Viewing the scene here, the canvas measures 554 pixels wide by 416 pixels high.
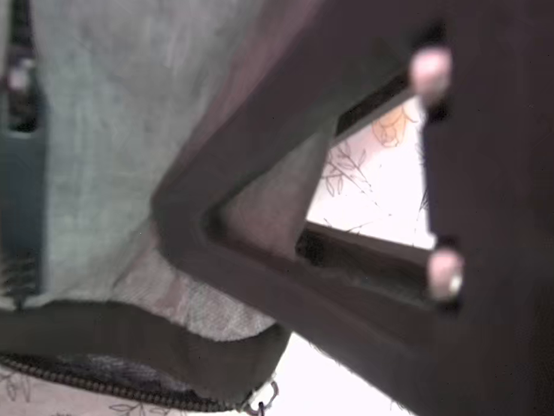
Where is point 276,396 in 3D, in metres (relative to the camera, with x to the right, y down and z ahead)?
(0.000, 0.059, 0.127)

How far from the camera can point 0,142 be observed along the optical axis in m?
0.09

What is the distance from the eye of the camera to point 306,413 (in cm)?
13.3

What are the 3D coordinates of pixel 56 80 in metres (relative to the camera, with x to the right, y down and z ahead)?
(-0.044, -0.023, 0.084)

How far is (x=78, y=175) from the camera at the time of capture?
0.09 m

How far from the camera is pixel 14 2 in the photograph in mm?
80

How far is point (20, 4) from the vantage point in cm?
8.0

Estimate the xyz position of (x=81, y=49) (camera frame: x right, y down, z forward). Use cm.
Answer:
(-3.9, -2.8, 8.4)

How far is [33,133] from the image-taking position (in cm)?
8.6

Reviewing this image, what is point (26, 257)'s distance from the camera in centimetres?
9.9

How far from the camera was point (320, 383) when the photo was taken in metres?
0.14

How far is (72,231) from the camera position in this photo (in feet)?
0.33
